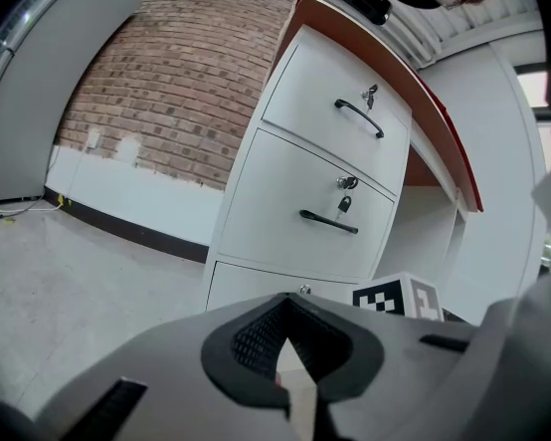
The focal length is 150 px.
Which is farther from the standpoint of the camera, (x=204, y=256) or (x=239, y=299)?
(x=204, y=256)

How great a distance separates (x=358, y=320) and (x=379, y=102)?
0.37 m

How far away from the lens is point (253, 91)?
660 mm

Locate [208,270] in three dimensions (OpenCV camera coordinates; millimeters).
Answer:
(-93, 68, 193)

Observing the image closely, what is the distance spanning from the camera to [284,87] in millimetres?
175

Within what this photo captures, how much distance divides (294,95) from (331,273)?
0.30 m

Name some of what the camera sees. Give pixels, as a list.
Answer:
- brick wall [181,75]

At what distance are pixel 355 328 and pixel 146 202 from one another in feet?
2.86

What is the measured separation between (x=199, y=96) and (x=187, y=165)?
377 millimetres

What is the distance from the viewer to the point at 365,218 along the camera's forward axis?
0.25 meters

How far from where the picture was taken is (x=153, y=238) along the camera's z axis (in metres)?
0.62

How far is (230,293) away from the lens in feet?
0.68

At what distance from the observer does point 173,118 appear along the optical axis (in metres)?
0.59

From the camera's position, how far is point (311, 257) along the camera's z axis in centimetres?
23.3

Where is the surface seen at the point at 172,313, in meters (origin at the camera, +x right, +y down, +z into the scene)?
(-0.350, 0.310, 0.406)

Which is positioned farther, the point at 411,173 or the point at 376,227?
the point at 411,173

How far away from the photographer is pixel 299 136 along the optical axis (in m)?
0.19

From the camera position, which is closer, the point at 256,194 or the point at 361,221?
the point at 256,194
